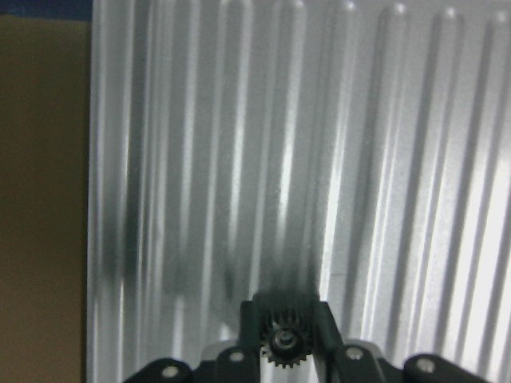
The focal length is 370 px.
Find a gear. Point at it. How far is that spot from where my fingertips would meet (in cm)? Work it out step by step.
Where the fingertips would meet: pixel (284, 325), depth ≈ 16.0 cm
Gear: pixel (286, 337), depth ≈ 14.6 cm
Forward = object depth - fingertip depth = 14.6 - 16.0 = -1.4 cm
Right of the fingertips ≈ 0.0 cm
Down from the fingertips ≈ 0.0 cm
Straight-line distance = sqrt(forward^2 + right^2 + down^2) = sqrt((-1.4)^2 + 0.0^2 + 0.0^2) = 1.4 cm
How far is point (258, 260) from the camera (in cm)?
15.5
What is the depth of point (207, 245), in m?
0.154
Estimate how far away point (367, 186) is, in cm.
15.0
